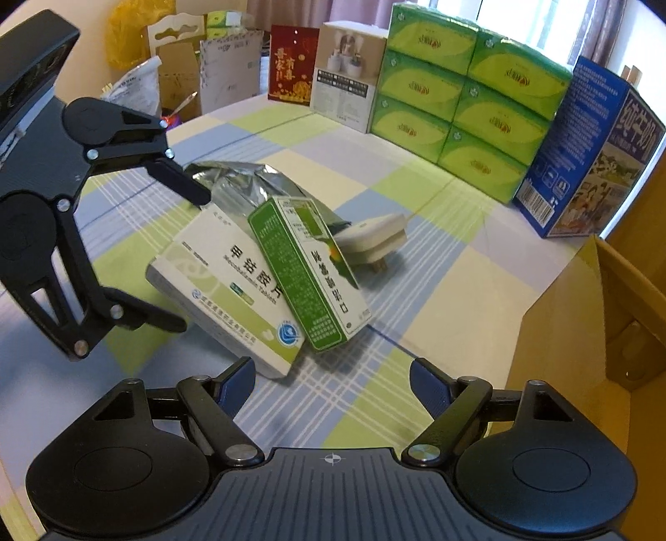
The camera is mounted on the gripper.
closer: the checked cloth at (x=437, y=266) or the open cardboard box at (x=582, y=316) - the open cardboard box
the white plug adapter at (x=371, y=239) depth from viewpoint - 10.1 in
the silver foil pouch at (x=246, y=183) vs the spot at pixel (x=206, y=284) nearer - the spot at pixel (x=206, y=284)
direct distance the spot at pixel (x=206, y=284)–the silver foil pouch at (x=246, y=183) - 5.9 in
the spot at pixel (x=587, y=202) depth from viewpoint - 13.5 in
the long green box at (x=308, y=271) distance from the open cardboard box at (x=582, y=316) - 7.7 in
depth of the long green box at (x=308, y=271) - 8.3 in
